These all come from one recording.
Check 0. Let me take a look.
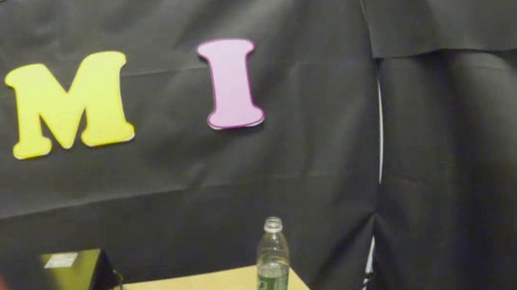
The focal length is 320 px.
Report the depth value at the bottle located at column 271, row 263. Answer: The bottle located at column 271, row 263 sits about 20.3 in away.
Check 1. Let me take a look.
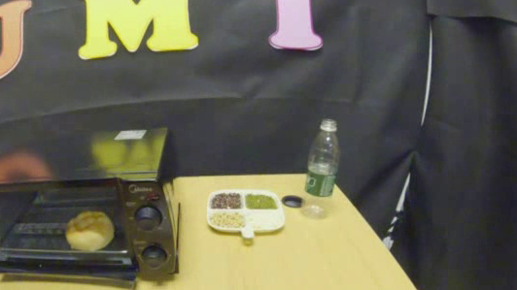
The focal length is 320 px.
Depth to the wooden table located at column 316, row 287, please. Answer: About 16.8 in.
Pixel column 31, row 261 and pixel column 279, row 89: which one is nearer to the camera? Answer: Pixel column 31, row 261 sits closer.
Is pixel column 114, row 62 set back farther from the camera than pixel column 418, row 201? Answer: No.
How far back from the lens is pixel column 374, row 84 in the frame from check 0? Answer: Estimated at 40.7 in.
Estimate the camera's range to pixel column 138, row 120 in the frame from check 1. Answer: It's 35.3 in away.
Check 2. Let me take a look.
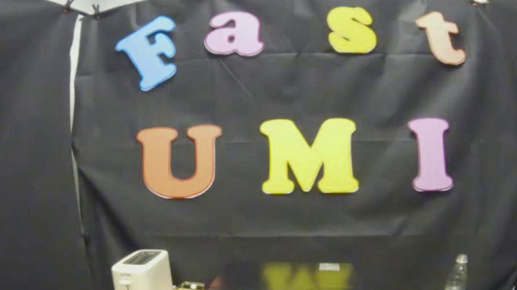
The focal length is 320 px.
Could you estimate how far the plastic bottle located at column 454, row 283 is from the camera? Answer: Its depth is about 25.1 in.
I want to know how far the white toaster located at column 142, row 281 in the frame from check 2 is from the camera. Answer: Looks like 28.8 in.
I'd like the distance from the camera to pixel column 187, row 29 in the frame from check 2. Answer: It's roughly 49.2 in from the lens.
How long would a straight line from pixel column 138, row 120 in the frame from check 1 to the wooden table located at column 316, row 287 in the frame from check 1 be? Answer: Around 28.8 in.
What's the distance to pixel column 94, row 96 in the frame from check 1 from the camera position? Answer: Pixel column 94, row 96 in the frame from check 1 sits about 33.5 in away.
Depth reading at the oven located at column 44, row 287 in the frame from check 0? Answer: Estimated at 12.6 in.
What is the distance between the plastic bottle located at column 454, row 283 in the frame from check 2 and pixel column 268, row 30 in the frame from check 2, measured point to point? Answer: 48.1 in
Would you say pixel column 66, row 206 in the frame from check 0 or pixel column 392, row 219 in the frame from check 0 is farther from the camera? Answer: Pixel column 392, row 219 in the frame from check 0, by depth.
